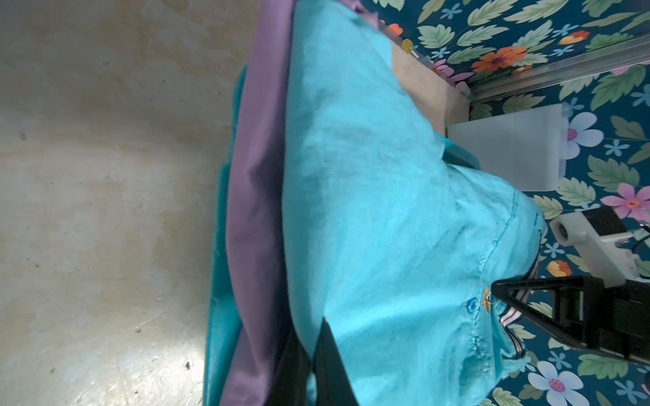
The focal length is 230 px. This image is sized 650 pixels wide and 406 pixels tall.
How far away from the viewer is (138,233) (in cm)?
16.7

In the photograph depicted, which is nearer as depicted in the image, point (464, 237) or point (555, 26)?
point (464, 237)

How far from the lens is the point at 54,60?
13.9cm

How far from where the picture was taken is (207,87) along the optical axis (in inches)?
7.61

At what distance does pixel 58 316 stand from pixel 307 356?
178 millimetres

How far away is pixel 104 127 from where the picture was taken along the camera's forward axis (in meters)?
0.154

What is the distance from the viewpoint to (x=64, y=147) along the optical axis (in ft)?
0.469

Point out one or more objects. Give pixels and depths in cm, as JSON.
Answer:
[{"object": "pale box", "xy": [506, 151], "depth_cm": 40.4}]

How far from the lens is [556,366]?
502mm

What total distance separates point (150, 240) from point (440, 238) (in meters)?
0.216

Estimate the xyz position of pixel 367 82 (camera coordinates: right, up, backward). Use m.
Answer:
(0.022, 0.050, -0.100)

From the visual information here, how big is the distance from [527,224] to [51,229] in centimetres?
41.5

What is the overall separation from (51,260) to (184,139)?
0.360 ft

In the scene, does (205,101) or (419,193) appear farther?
(205,101)

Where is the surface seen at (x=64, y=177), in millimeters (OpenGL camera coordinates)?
(-161, 15, -143)

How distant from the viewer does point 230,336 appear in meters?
0.104

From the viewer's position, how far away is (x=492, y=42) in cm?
41.7

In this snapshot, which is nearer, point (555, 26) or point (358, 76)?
point (358, 76)
